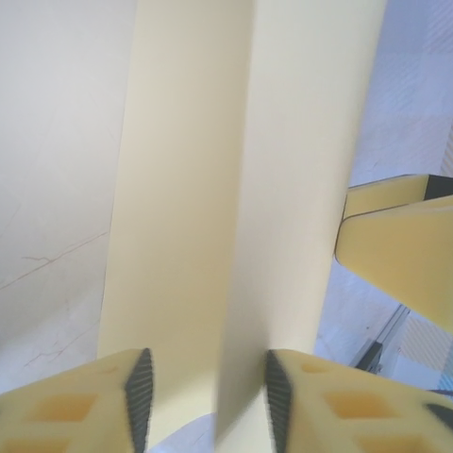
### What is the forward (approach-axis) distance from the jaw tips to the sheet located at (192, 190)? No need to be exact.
around 2 cm

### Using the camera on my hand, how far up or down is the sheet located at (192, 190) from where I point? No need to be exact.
up 4 cm

